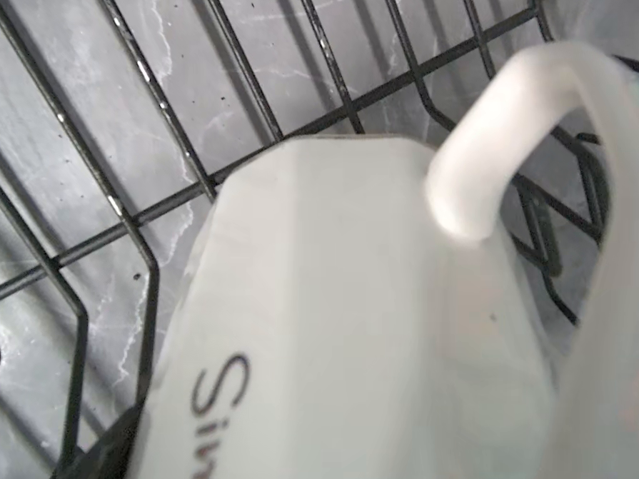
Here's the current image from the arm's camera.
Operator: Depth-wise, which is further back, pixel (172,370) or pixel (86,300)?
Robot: pixel (86,300)
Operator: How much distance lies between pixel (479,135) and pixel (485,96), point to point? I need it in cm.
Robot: 0.7 cm
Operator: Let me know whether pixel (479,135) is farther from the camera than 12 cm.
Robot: no
